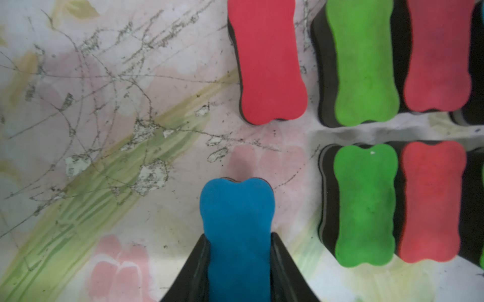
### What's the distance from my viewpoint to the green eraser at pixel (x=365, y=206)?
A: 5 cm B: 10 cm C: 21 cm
B

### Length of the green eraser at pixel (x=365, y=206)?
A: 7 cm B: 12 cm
A

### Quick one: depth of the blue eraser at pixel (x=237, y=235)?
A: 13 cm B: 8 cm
B

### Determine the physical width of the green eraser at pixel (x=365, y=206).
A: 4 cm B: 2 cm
A

